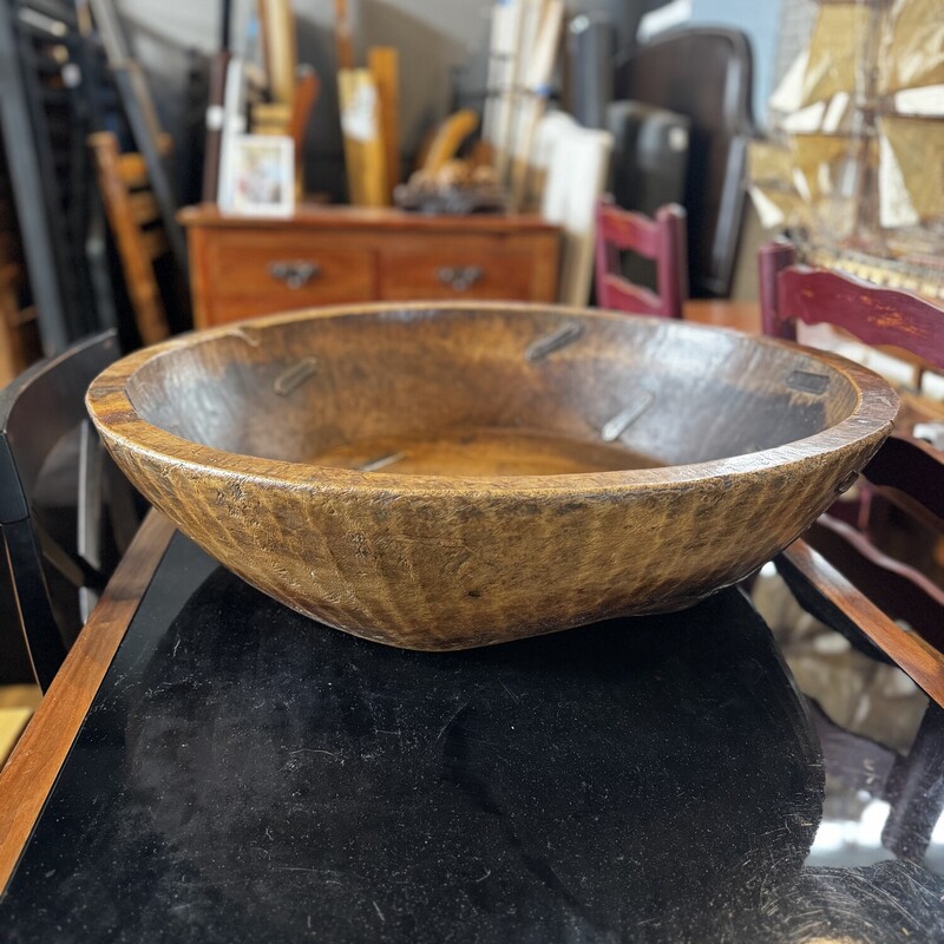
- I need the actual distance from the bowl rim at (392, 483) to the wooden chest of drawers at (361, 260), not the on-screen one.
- My estimate is 2.1 m.
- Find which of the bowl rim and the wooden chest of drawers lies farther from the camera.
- I'd go with the wooden chest of drawers.
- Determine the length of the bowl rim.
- Best guess, 0.6 m.
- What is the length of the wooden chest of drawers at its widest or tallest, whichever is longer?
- Somewhere around 0.9 m.
